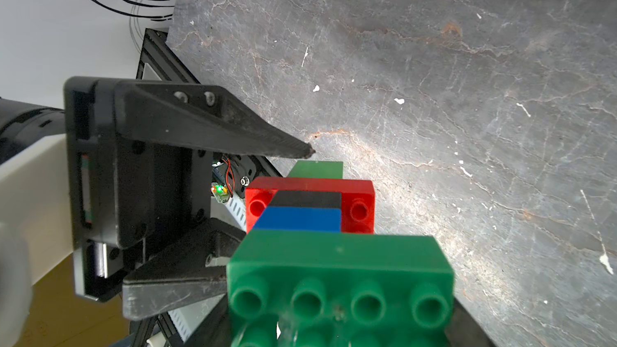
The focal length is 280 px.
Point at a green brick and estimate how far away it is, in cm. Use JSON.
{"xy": [354, 295], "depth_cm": 7.4}
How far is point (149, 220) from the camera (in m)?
0.139
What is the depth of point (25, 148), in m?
0.130
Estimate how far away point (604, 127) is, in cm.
22.3
